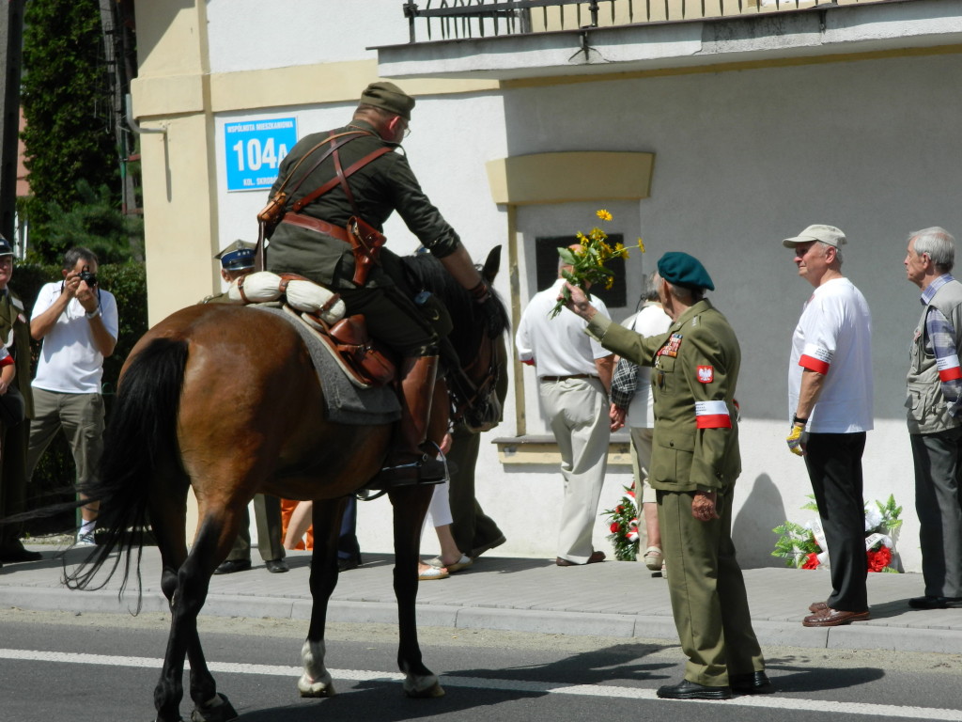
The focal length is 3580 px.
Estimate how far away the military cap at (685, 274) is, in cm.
1366.0
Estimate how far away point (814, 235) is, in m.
15.420
